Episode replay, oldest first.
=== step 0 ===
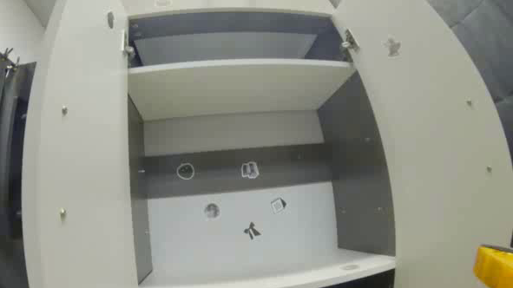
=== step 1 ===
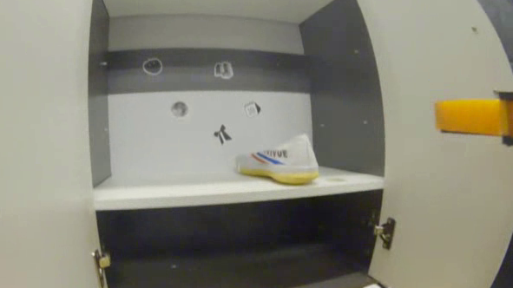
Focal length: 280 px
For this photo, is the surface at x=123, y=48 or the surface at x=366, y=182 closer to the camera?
surface at x=366, y=182

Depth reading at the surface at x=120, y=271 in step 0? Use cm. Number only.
31.0

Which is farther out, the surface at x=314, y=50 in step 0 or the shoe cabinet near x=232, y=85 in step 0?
surface at x=314, y=50 in step 0

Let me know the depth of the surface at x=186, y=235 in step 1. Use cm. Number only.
53.4

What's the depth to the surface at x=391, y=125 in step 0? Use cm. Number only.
53.8

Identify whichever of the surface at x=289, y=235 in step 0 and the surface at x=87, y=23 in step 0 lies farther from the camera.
surface at x=289, y=235 in step 0

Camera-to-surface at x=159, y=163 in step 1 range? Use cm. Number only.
60.6

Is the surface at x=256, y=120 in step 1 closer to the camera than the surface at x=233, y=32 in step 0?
yes

